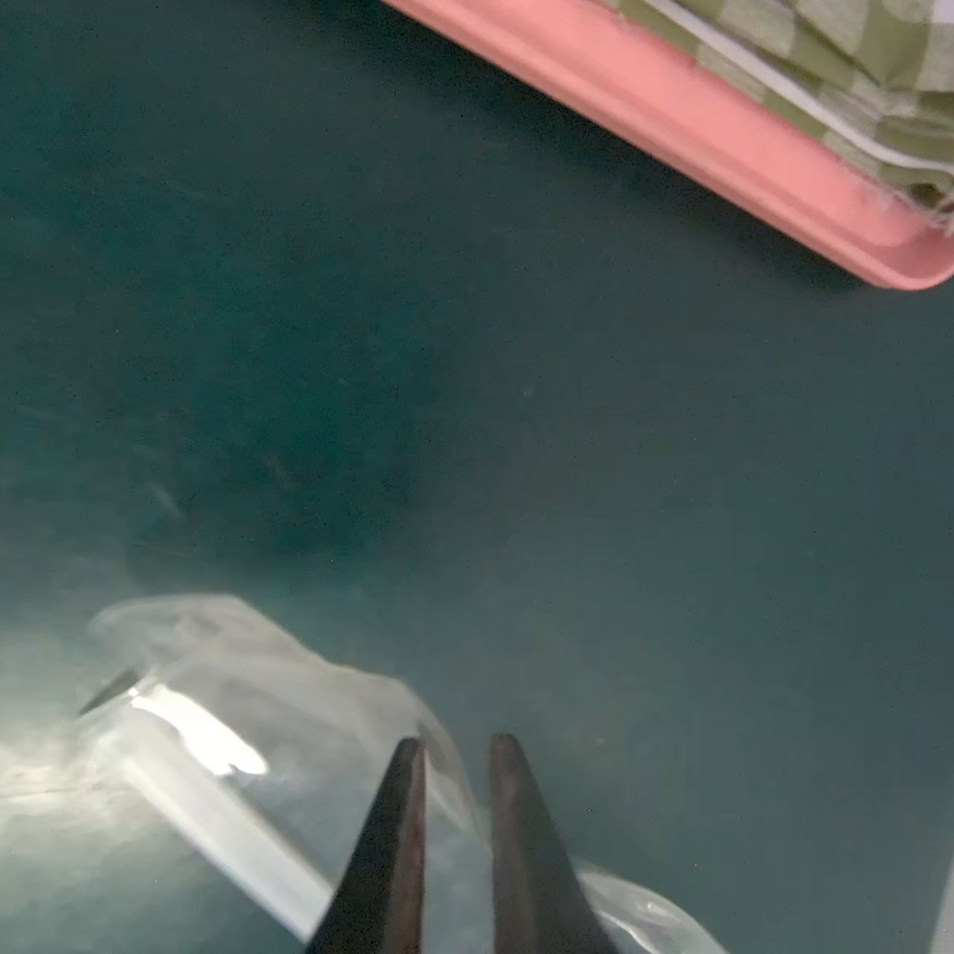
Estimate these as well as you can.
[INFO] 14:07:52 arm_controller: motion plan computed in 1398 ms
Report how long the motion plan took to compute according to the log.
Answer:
1398 ms
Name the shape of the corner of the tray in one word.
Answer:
rounded
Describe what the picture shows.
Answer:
Two dark gripper fingers are over a clear plastic item on a dark green surface, with a pink tray holding a green and white checked cloth at the top right.
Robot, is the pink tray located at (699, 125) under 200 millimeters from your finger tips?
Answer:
Yes
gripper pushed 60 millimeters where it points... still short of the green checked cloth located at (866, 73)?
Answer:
Yes
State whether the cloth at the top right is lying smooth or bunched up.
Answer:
bunched up
